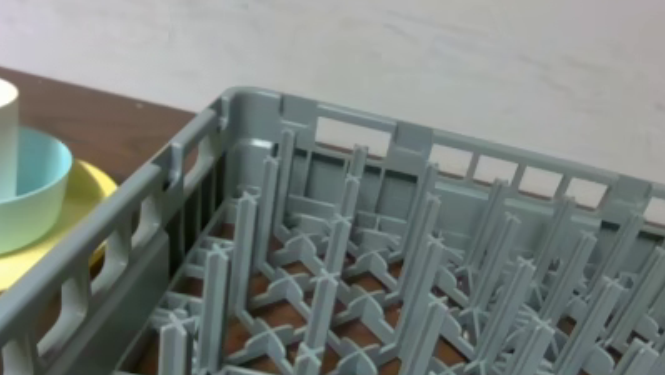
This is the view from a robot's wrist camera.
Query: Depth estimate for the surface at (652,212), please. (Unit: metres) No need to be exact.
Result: 0.59 metres
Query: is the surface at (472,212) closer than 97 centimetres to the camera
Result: yes
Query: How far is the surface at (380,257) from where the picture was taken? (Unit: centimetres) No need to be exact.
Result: 40 centimetres
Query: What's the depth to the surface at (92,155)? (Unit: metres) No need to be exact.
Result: 0.50 metres
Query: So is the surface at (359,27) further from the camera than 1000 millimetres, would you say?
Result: no
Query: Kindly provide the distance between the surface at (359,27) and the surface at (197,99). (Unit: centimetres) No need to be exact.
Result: 20 centimetres
